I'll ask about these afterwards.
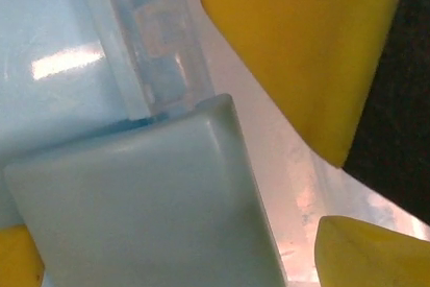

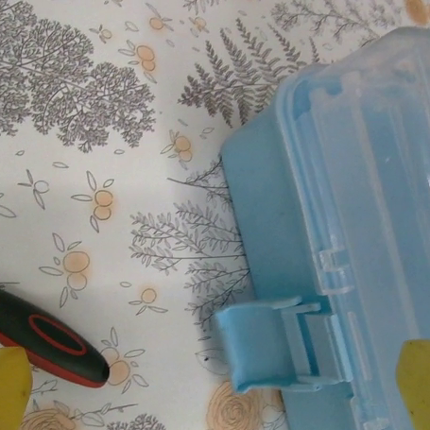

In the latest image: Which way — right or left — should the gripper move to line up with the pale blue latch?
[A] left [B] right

B

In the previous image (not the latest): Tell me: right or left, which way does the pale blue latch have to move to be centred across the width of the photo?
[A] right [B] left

A

